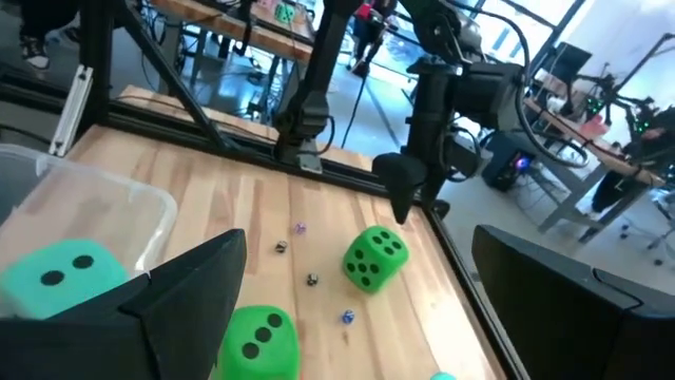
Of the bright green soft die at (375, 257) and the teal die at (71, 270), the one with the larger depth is the bright green soft die.
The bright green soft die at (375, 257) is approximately 10.6 cm in width.
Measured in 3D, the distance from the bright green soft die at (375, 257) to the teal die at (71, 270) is 37.9 cm.
